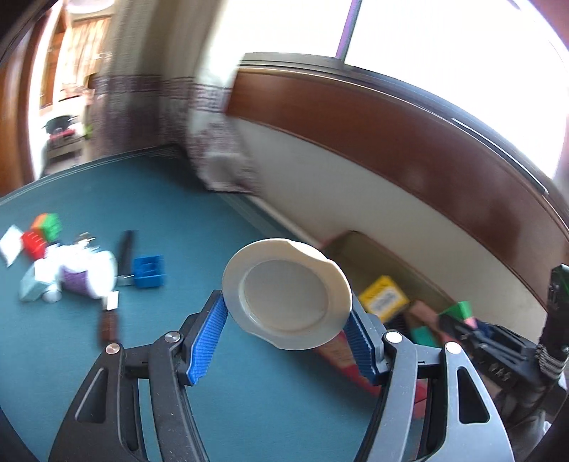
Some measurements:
> how far away is the round white lid located at [286, 293] from the camera in this shot
Answer in mm. Return JSON.
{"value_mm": 105}
> Distance from camera to the teal tabletop located at [107, 199]: does it exceed 100 millimetres? Return JSON.
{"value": true}
> What's the range from the camera to the black marker located at [125, 247]? Answer in mm. Return JSON.
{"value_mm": 233}
> What distance separates the dark brown stick located at [108, 325] from the camera? Answer in mm. Return JSON.
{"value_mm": 153}
> From the camera, how far is the blue block located at [149, 272]? Answer in mm. Return JSON.
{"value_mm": 216}
